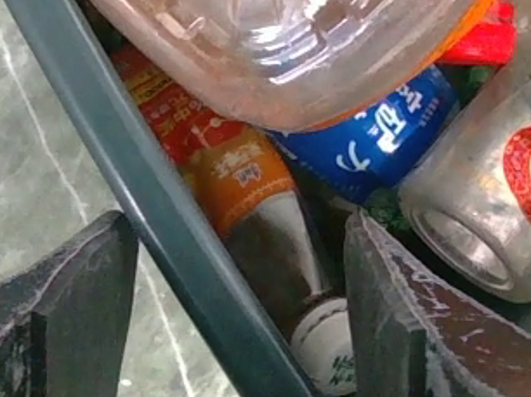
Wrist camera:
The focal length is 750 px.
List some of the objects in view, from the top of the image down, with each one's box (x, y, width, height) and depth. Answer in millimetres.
orange labeled plastic bottle: [113, 47, 243, 348], 284 mm
blue labeled plastic bottle: [269, 66, 187, 139], 266 mm

